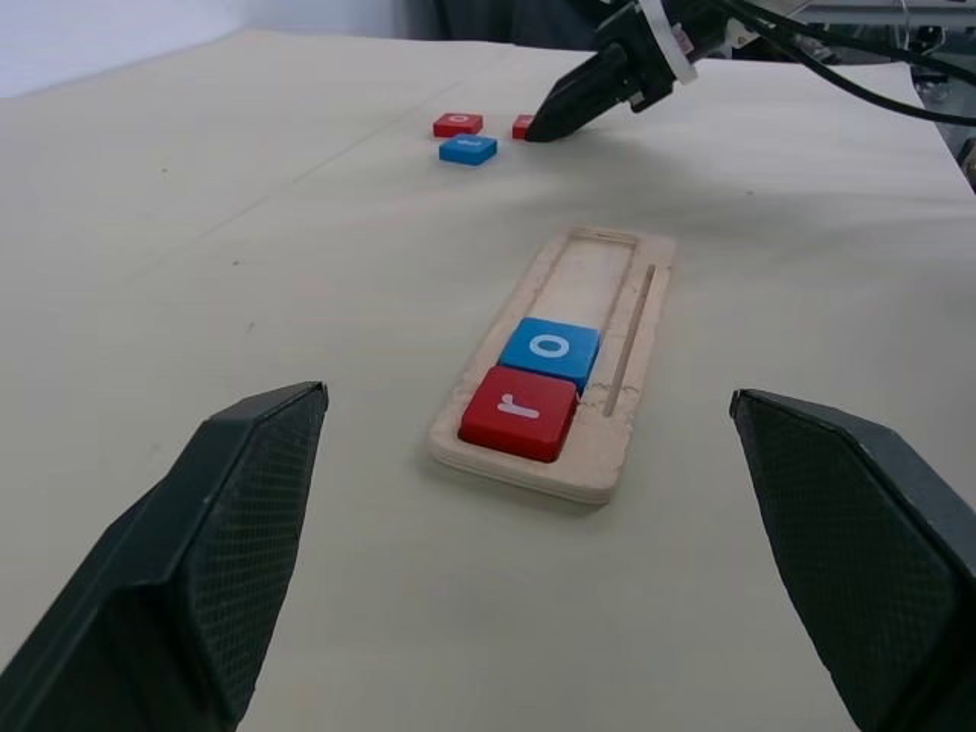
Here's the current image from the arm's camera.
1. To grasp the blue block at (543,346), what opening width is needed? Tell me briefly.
Something like 3.2 cm.
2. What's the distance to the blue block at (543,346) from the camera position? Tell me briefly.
Approximately 21.8 cm.
